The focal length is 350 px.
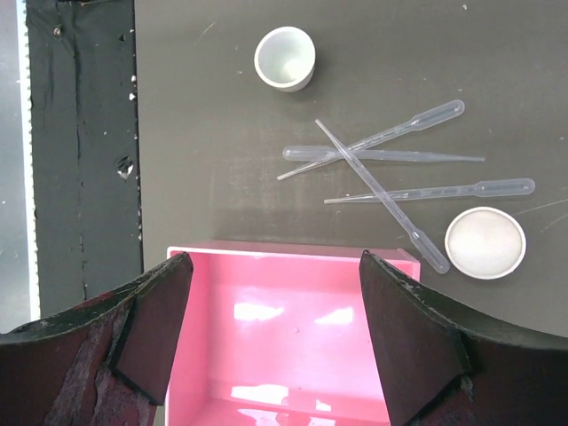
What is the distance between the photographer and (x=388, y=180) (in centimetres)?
28.0

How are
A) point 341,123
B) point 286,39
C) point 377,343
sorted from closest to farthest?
1. point 377,343
2. point 286,39
3. point 341,123

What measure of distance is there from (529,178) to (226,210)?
9.52 inches

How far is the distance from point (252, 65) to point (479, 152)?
0.199 metres

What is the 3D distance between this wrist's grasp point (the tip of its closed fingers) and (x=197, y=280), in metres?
0.154

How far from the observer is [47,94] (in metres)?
0.340

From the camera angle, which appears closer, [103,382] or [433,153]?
[103,382]

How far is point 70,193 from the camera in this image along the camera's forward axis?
1.106ft

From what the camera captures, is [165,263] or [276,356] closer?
[165,263]

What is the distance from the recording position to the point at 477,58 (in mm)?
264

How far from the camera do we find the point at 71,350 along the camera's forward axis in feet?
0.208

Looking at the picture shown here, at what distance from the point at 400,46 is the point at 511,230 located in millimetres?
164

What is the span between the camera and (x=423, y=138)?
274mm

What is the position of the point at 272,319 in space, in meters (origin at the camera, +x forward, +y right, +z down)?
(0.300, -0.010, 0.089)

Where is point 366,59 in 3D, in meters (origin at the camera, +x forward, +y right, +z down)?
(0.282, 0.067, -0.127)

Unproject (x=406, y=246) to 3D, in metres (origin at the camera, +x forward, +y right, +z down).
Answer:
(0.279, 0.099, 0.024)

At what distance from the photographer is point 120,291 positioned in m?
0.100

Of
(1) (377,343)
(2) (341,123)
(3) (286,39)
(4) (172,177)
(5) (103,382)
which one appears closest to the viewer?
(5) (103,382)

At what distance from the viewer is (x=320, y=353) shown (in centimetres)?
29.2

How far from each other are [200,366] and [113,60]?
29.3cm

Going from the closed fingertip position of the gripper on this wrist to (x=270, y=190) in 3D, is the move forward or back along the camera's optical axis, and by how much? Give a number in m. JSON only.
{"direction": "forward", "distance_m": 0.152}

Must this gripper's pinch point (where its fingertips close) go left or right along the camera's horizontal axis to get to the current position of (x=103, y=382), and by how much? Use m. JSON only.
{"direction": "left", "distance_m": 0.036}

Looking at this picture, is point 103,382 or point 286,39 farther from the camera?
point 286,39

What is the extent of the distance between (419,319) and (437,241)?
20.6 cm

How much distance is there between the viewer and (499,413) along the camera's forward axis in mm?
60

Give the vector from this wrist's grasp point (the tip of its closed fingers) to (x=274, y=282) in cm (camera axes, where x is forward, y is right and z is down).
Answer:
(14.9, -0.4, 3.7)

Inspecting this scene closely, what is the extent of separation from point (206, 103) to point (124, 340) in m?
0.264
